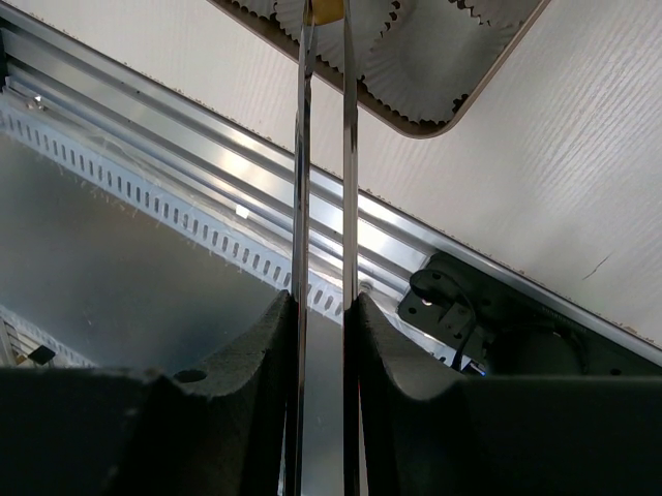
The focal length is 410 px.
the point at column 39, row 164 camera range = 16 inches
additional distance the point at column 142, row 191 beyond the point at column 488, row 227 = 4 inches
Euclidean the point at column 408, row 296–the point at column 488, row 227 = 3 inches
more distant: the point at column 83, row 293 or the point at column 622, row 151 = the point at column 83, row 293
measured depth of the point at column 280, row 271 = 14 inches
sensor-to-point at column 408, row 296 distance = 13 inches
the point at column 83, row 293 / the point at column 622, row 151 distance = 23 inches
